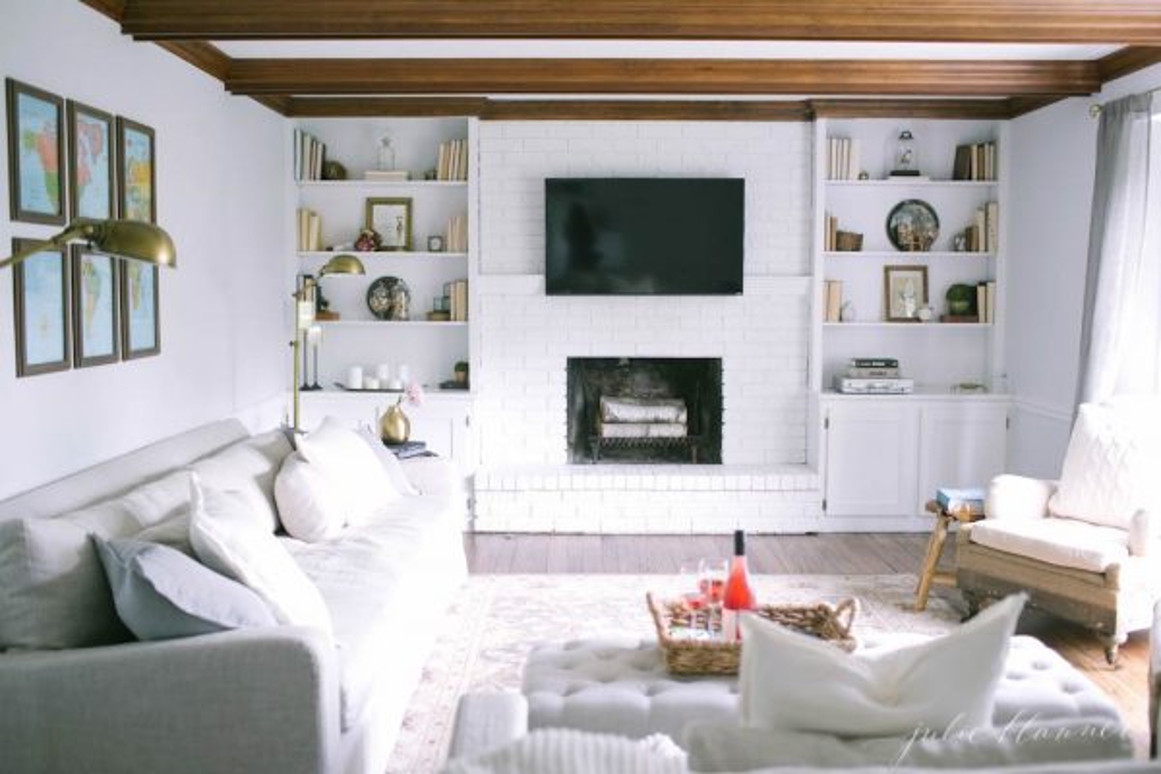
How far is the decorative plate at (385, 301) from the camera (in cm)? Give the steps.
Endpoints: (387, 275), (387, 321)
Actual span ≈ 28.3 cm
Span in the image = 321 - 275 = 46 px
Focal length ≈ 1160 px
Distance from the camera = focal length * actual span / span in the image = 1160 * 28.3 / 46 = 713.7 cm
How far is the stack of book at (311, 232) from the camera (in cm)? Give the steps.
Endpoints: (309, 208), (310, 251)
Actual span ≈ 26.9 cm
Span in the image = sqrt((310 - 309)^2 + (251 - 208)^2) = 43 px
Distance from the camera = focal length * actual span / span in the image = 1160 * 26.9 / 43 = 725.7 cm
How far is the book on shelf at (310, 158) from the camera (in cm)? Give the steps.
Endpoints: (309, 132), (310, 181)
Actual span ≈ 29.8 cm
Span in the image = sqrt((310 - 309)^2 + (181 - 132)^2) = 49 px
Distance from the camera = focal length * actual span / span in the image = 1160 * 29.8 / 49 = 705.5 cm
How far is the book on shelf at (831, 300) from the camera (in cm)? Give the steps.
Endpoints: (832, 279), (833, 322)
Actual span ≈ 26.6 cm
Span in the image = sqrt((833 - 832)^2 + (322 - 279)^2) = 43 px
Distance from the camera = focal length * actual span / span in the image = 1160 * 26.6 / 43 = 717.6 cm
